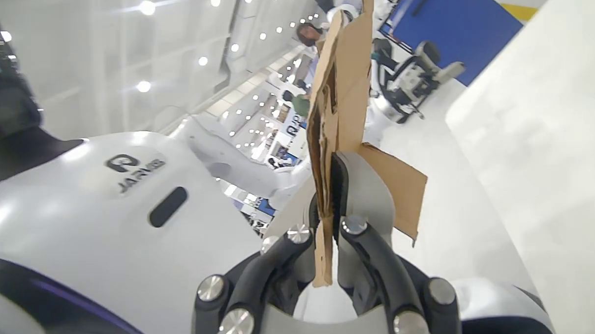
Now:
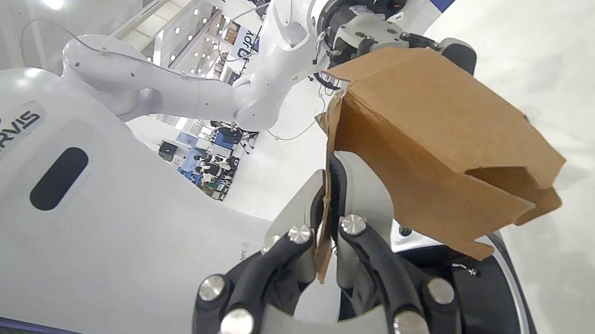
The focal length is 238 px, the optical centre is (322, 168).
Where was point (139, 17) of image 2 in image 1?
[209, 101]
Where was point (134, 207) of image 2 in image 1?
[211, 237]
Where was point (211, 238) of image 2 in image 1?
hidden
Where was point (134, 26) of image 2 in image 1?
[205, 108]
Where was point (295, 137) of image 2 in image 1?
hidden
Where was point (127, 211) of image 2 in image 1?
[206, 239]
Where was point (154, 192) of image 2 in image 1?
[226, 229]
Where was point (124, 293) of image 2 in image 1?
[192, 307]
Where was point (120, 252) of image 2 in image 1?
[196, 270]
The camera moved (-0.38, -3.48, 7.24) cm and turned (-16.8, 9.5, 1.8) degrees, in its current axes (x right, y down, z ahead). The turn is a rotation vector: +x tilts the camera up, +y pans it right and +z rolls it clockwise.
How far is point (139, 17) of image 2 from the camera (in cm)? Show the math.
In image 1: (209, 101)
Lens distortion: too large to triangulate
Estimated depth ≈ 458.1 cm
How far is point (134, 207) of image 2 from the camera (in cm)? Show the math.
In image 1: (211, 237)
Lens distortion: too large to triangulate
Estimated depth ≈ 25.8 cm
